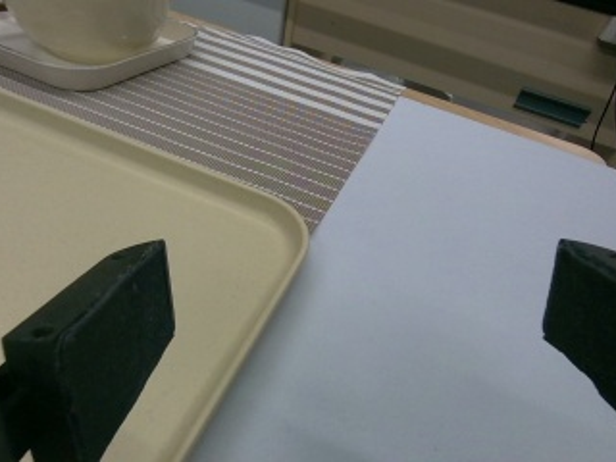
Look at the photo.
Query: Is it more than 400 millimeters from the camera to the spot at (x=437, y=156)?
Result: Nope
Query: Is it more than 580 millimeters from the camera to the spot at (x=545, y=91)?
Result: Yep
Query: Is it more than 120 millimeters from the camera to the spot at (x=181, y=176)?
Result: Yep
